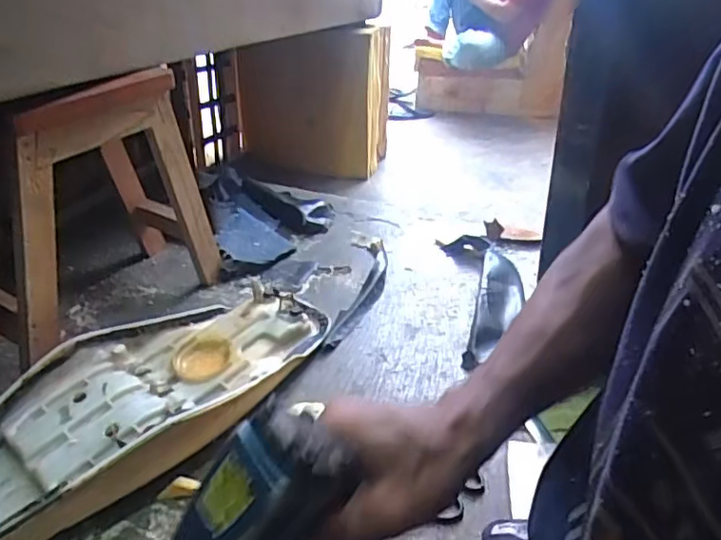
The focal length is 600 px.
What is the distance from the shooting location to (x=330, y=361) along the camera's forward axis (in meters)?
1.06

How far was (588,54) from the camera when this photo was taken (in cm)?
68.0

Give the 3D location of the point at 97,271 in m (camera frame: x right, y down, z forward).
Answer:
(-0.577, 0.002, 1.301)

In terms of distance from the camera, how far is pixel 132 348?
3.361 feet

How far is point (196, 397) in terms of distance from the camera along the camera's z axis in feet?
3.02

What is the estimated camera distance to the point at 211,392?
943 millimetres

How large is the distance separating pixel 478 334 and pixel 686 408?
2.770ft

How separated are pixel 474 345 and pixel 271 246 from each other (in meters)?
0.53

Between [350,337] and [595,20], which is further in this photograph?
[350,337]

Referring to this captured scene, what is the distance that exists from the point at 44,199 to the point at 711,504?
91.8 cm

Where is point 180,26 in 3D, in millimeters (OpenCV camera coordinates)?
(-349, -472, 1115)

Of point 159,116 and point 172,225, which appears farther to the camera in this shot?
point 172,225

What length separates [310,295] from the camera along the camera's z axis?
124.6 centimetres

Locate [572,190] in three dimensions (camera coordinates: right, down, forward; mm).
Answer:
(284, -108, 807)

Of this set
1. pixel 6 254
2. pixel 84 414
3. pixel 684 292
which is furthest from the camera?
pixel 6 254

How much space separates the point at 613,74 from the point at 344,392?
626mm

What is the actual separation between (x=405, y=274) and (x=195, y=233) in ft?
1.47

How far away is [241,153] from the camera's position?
7.279 ft

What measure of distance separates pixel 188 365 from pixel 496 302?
57.0 cm

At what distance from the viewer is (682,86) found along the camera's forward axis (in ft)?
2.46

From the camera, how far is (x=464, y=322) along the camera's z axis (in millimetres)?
1164

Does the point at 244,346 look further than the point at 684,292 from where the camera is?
Yes

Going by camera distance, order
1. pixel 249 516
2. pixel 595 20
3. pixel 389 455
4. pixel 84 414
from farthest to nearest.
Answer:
pixel 84 414
pixel 595 20
pixel 389 455
pixel 249 516
